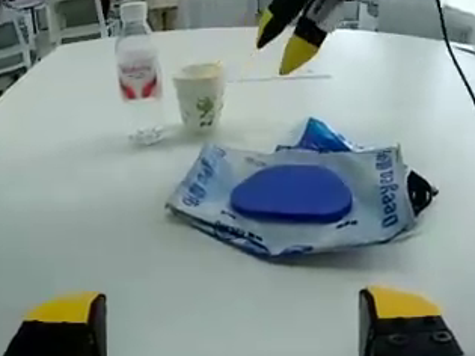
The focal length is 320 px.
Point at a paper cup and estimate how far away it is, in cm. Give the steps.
Pixel: (201, 95)
Endpoints: (179, 100), (223, 94)
Apparent size = sqrt((223 - 179)^2 + (100 - 94)^2) = 44 px
Actual size: about 5.7 cm
Distance from the camera = focal length * actual size / apparent size = 320 * 5.7 / 44 = 41.5 cm
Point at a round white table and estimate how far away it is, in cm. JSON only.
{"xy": [193, 296], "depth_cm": 21.8}
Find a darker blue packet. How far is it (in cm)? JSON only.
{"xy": [323, 139], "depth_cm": 35.1}
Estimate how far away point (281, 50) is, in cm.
82.8
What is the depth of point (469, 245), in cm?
24.4
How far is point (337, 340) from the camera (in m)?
0.18
